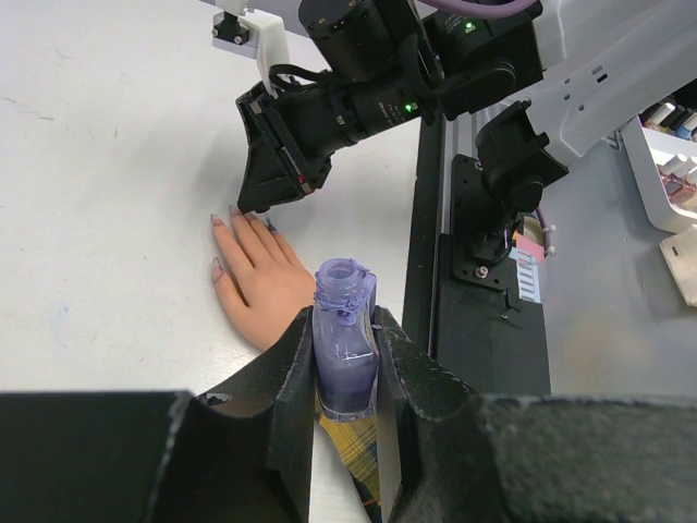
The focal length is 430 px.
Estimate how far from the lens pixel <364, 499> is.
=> Pixel <364, 499> sits about 33.7 centimetres away.
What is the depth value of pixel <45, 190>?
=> Roughly 40.3 centimetres.
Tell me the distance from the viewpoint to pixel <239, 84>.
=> Somewhere near 54.1 centimetres.
